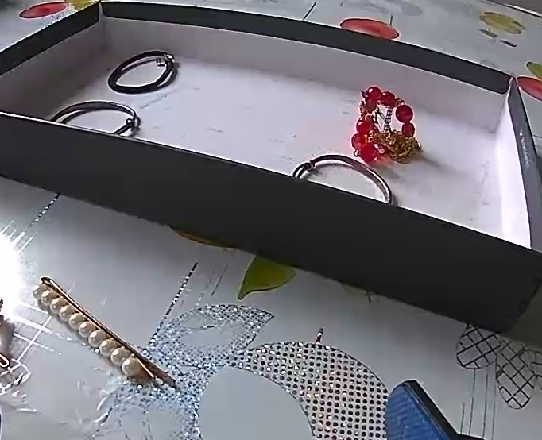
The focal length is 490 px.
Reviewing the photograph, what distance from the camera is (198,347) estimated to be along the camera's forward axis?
0.518 feet

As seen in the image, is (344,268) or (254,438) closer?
(254,438)

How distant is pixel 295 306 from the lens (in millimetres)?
175

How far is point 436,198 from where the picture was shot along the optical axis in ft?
0.746

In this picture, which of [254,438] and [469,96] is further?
[469,96]

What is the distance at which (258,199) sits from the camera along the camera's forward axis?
17.3cm

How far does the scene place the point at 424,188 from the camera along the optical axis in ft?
0.762

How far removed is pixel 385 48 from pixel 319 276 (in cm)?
17.0

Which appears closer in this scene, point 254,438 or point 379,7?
point 254,438

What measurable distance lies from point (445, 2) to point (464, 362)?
1.738 feet

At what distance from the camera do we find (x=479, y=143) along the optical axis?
27.4cm

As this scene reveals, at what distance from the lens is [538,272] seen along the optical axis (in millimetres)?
148

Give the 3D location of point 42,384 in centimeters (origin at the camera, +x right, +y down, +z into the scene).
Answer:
(-7.3, 5.3, 13.9)

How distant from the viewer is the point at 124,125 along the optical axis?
0.819 ft

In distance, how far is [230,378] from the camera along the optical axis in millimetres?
150

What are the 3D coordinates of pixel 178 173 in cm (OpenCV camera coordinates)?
(-3.4, -1.7, 17.8)

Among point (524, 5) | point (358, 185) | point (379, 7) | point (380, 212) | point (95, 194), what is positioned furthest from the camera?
point (524, 5)

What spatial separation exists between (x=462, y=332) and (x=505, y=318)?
0.059ft

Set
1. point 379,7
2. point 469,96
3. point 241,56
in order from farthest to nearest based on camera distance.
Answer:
point 379,7, point 241,56, point 469,96

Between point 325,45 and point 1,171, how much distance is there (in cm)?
20.5

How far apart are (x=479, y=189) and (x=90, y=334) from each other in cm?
19.7

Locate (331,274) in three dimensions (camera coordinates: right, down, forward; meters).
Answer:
(0.023, 0.020, 0.185)

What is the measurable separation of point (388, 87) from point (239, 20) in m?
0.105
